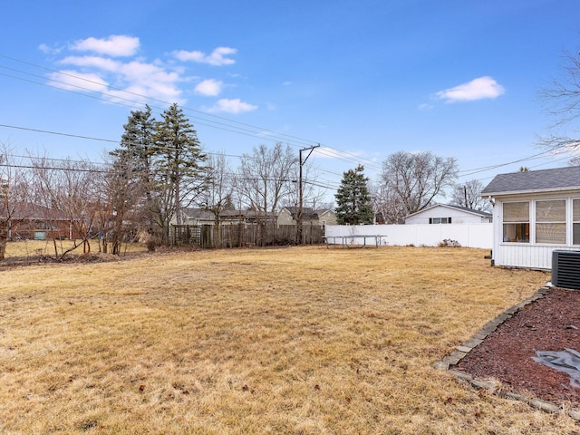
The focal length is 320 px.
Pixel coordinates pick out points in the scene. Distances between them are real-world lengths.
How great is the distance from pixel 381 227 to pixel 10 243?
18802 millimetres

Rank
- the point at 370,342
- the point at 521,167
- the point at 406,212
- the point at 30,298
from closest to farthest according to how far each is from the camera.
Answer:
the point at 370,342 → the point at 30,298 → the point at 521,167 → the point at 406,212

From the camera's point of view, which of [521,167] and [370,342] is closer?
[370,342]

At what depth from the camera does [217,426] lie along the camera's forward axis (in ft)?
6.63

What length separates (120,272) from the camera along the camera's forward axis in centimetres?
888

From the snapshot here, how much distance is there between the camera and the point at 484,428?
1.97 metres

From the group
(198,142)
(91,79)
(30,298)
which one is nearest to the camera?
(30,298)

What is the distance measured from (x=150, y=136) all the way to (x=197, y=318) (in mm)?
22948

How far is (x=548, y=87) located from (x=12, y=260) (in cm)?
1765

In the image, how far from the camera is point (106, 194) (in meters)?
12.4

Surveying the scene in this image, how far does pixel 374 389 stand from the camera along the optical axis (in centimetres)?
248

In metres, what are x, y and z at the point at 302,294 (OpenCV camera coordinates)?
(0.23, 1.43, 5.88)

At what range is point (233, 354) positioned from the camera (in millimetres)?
3168

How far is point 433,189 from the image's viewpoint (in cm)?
3628

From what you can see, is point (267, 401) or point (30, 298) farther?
point (30, 298)

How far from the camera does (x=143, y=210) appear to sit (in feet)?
50.5

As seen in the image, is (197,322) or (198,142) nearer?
(197,322)

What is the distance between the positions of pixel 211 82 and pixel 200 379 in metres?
14.8

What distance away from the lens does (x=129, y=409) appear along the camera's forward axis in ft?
7.28

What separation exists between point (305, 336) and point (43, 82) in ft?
52.8

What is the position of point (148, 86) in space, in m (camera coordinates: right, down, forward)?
(-7.34, -6.78, 16.47)

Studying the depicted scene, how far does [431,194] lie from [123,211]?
32.9 m

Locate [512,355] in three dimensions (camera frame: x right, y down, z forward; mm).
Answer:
(2123, 1319, 3035)
